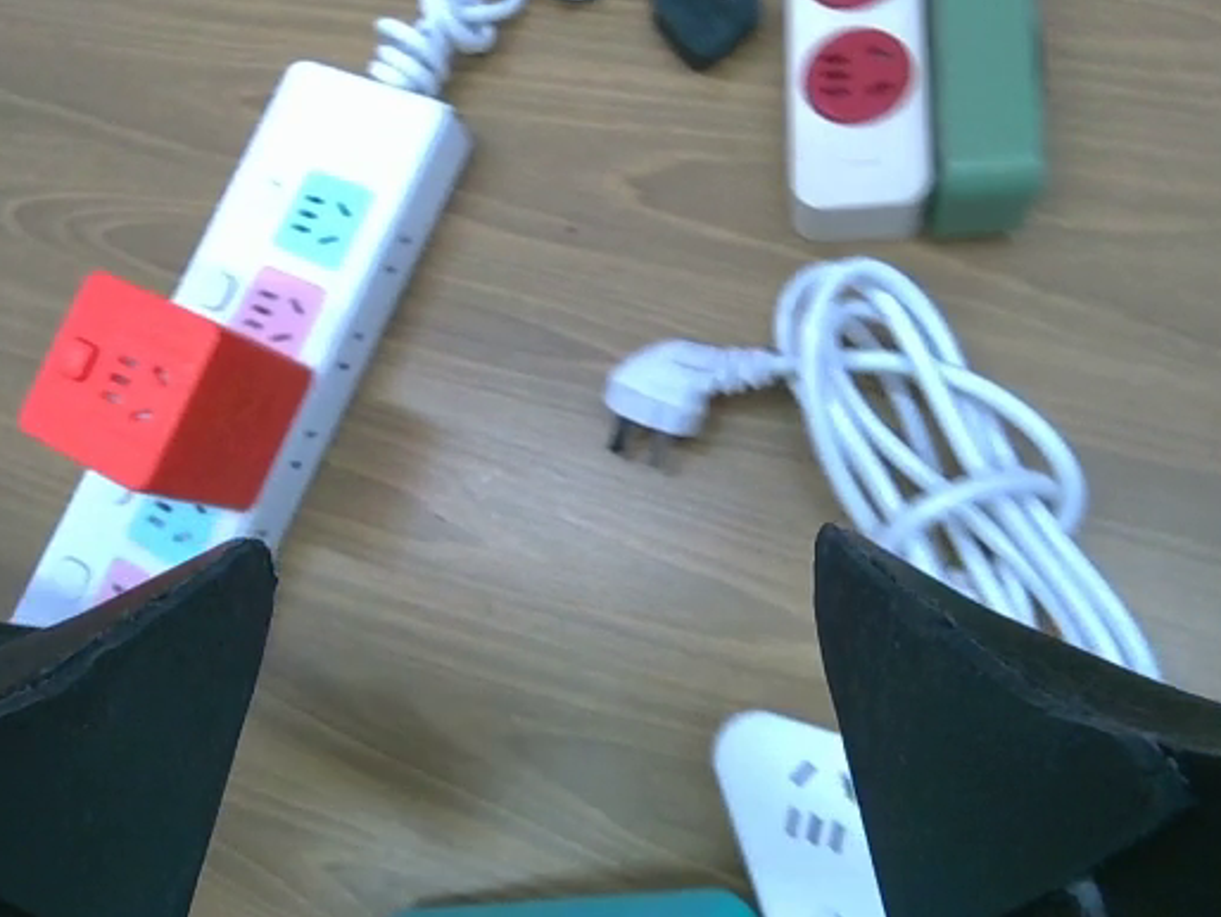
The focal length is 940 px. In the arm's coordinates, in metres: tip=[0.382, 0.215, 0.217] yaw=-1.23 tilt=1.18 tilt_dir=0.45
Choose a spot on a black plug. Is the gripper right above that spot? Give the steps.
Black plug: pixel (706, 5)
Spot straight below the gripper: (694, 642)
Error right in the image ≈ 0.020 m
Error up in the image ≈ 0.232 m
Image right, in the arm's axes = (cos(yaw), sin(yaw)) = (cos(-1.23), sin(-1.23)) = (0.334, -0.942)
Image up, in the arm's axes = (-sin(yaw), cos(yaw)) = (0.942, 0.334)
Move = error right × image right + error up × image up = 0.020 × (0.334, -0.942) + 0.232 × (0.942, 0.334) = (0.225, 0.059) m
Target = tip + move = (0.382, 0.215) + (0.225, 0.059) = (0.607, 0.274) m
Distance to move = √(0.225² + 0.059²) = 0.233 m
Lined up (within 0.02 m)? 0.233 ≥ 0.02, so no
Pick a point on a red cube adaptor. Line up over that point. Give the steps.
Red cube adaptor: pixel (153, 397)
Spot straight below the gripper: (694, 642)
Error right in the image ≈ -0.154 m
Error up in the image ≈ 0.073 m
Image right, in the arm's axes = (cos(yaw), sin(yaw)) = (cos(-1.23), sin(-1.23)) = (0.334, -0.942)
Image up, in the arm's axes = (-sin(yaw), cos(yaw)) = (0.942, 0.334)
Move = error right × image right + error up × image up = -0.154 × (0.334, -0.942) + 0.073 × (0.942, 0.334) = (0.017, 0.169) m
Target = tip + move = (0.382, 0.215) + (0.017, 0.169) = (0.399, 0.384) m
Distance to move = √(0.017² + 0.169²) = 0.170 m
Lined up before moving (within 0.02 m)? 0.170 ≥ 0.02, so no
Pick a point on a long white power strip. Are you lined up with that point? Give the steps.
Long white power strip: pixel (355, 160)
Spot straight below the gripper: (694, 642)
Error right in the image ≈ -0.118 m
Error up in the image ≈ 0.183 m
Image right, in the arm's axes = (cos(yaw), sin(yaw)) = (cos(-1.23), sin(-1.23)) = (0.334, -0.942)
Image up, in the arm's axes = (-sin(yaw), cos(yaw)) = (0.942, 0.334)
Move = error right × image right + error up × image up = -0.118 × (0.334, -0.942) + 0.183 × (0.942, 0.334) = (0.133, 0.172) m
Target = tip + move = (0.382, 0.215) + (0.133, 0.172) = (0.515, 0.387) m
Distance to move = √(0.133² + 0.172²) = 0.217 m
Lined up (within 0.02 m)? 0.217 ≥ 0.02, so no
